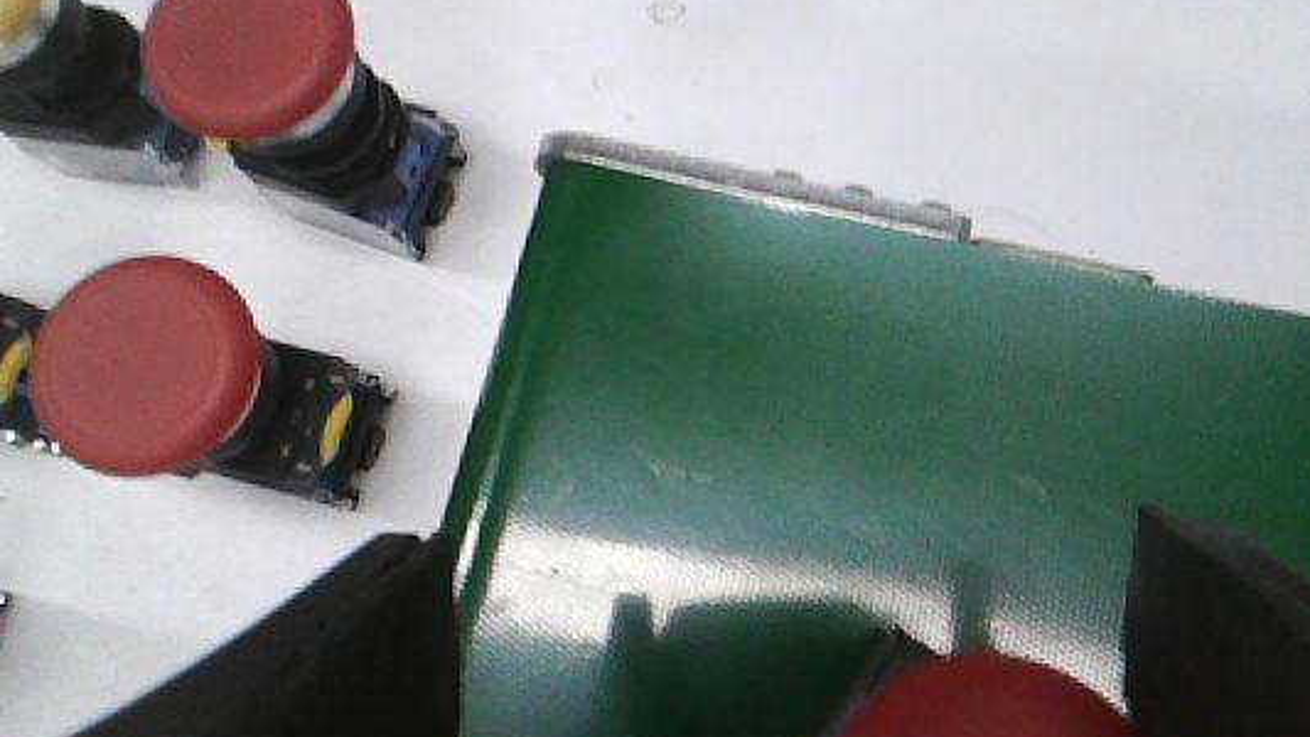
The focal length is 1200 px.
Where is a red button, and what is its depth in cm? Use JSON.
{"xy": [143, 374], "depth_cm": 20.4}
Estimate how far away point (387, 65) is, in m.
0.300
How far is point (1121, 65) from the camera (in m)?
0.297
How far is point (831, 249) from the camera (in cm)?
21.3
